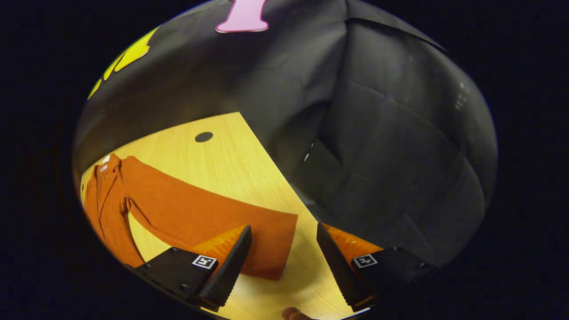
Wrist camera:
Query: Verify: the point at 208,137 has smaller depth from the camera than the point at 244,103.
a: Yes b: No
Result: a
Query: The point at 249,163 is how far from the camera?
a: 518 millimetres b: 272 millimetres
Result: b
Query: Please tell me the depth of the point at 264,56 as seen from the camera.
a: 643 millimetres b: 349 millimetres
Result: b
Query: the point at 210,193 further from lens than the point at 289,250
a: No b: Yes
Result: b
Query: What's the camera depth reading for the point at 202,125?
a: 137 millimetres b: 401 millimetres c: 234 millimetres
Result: b
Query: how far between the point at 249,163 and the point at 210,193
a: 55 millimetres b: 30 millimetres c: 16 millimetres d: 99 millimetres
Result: d
